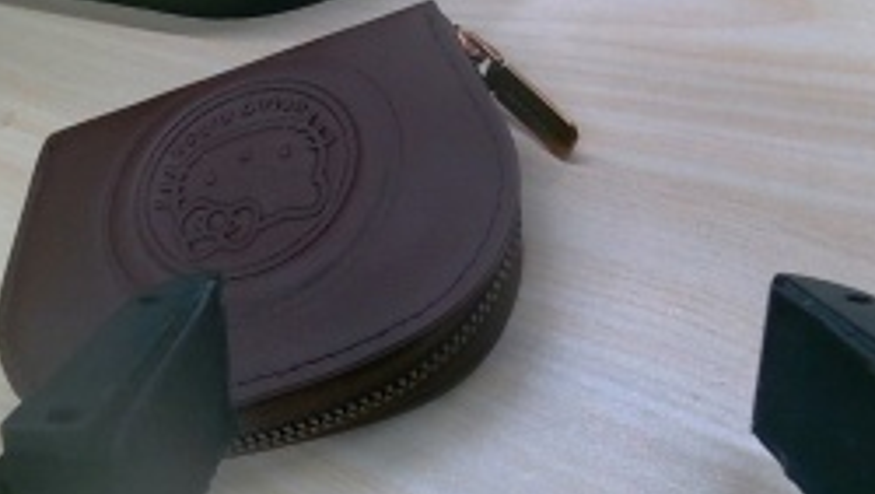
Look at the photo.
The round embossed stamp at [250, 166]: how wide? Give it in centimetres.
about 4.8 centimetres

